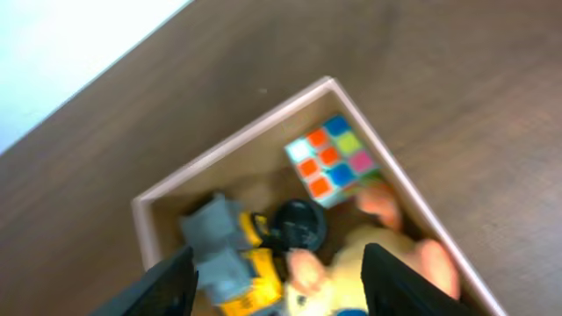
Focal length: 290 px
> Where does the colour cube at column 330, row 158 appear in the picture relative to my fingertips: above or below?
above
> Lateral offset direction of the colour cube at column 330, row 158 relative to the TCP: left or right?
right
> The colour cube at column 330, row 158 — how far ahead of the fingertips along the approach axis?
approximately 14.0 centimetres
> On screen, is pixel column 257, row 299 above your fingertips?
no
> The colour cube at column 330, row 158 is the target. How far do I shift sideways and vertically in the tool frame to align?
right by 4.0 centimetres / down by 3.1 centimetres
